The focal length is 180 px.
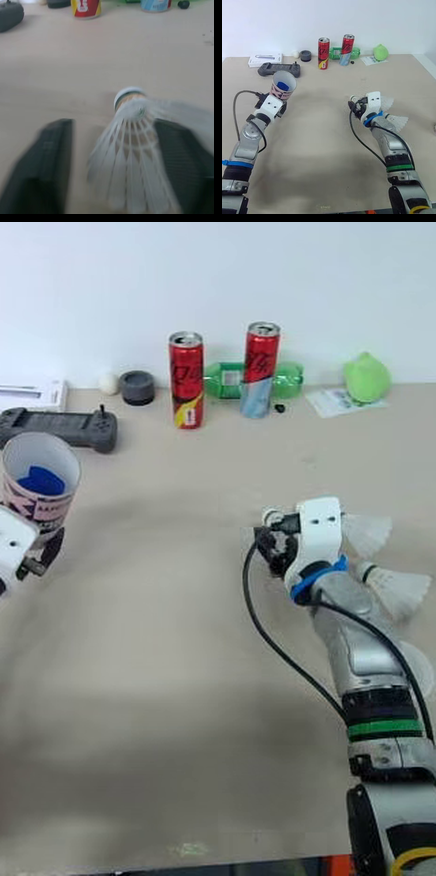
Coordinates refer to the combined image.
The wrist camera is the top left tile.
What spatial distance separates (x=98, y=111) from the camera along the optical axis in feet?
0.483

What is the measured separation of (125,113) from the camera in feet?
0.438

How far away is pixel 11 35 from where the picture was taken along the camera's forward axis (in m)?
0.321

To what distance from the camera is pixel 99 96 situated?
161 millimetres

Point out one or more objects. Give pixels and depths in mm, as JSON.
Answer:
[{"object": "shuttlecock", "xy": [140, 142], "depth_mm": 121}]

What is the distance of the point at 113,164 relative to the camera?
0.368 ft

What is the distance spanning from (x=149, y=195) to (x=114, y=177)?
0.072 feet

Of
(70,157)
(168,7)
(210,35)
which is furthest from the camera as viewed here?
(168,7)

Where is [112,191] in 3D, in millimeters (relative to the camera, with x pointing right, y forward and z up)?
(3, 102, -49)

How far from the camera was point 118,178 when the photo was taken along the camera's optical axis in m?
0.106

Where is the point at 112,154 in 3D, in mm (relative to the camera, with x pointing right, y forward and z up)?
(4, 118, -32)

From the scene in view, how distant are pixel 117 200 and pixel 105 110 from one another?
0.071 m

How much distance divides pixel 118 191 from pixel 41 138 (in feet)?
0.193

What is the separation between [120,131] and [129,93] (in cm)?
3.5

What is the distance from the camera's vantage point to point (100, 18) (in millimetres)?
352

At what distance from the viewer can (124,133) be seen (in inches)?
4.94

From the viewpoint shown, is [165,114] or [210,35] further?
[210,35]

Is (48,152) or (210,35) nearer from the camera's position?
(48,152)
